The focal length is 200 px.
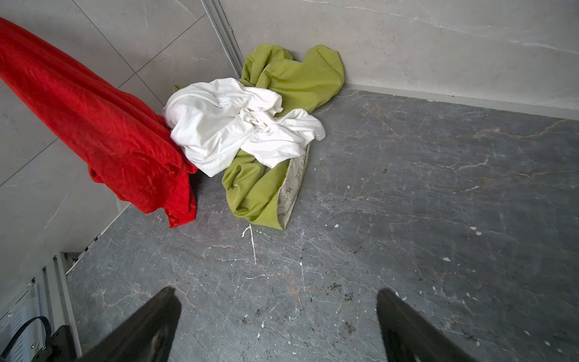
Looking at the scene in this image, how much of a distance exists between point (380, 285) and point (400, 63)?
0.393 meters

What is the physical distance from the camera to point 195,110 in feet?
1.268

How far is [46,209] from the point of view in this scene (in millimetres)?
488

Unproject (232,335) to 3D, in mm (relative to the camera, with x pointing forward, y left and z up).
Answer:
(291, 65, -208)

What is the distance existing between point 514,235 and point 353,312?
0.211 metres

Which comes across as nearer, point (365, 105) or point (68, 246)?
point (365, 105)

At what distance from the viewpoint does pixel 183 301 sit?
34.2cm

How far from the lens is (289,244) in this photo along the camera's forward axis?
0.331 m

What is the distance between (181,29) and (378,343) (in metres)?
0.759

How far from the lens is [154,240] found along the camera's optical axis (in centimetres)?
43.8

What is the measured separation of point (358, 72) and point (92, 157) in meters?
0.545

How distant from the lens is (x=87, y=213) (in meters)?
0.549

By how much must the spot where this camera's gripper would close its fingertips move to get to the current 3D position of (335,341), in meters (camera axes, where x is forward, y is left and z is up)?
(0.155, -0.073, -0.134)

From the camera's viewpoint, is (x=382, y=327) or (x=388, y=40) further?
(x=388, y=40)

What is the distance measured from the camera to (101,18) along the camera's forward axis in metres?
0.446

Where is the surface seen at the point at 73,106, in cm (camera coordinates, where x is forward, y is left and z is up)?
(29.2, 29.3, 10.0)

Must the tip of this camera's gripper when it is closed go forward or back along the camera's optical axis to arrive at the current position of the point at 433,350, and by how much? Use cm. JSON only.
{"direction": "back", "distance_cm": 3.5}

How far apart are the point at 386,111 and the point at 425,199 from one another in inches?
7.46

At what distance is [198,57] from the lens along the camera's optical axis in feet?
2.028

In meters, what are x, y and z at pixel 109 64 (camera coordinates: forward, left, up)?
(0.480, 0.396, 0.258)

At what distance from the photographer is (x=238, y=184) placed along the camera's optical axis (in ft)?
1.175

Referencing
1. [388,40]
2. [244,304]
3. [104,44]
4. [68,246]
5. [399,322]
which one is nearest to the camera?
[399,322]

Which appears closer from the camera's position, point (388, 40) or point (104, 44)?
point (388, 40)

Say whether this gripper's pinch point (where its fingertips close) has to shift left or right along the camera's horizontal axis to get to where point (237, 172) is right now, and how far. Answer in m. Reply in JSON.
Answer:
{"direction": "left", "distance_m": 0.073}

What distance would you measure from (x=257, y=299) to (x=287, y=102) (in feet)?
1.217

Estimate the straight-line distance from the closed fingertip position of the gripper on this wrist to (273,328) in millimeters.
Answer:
230

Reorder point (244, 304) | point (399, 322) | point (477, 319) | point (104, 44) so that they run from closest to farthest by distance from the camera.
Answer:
point (399, 322) < point (477, 319) < point (244, 304) < point (104, 44)
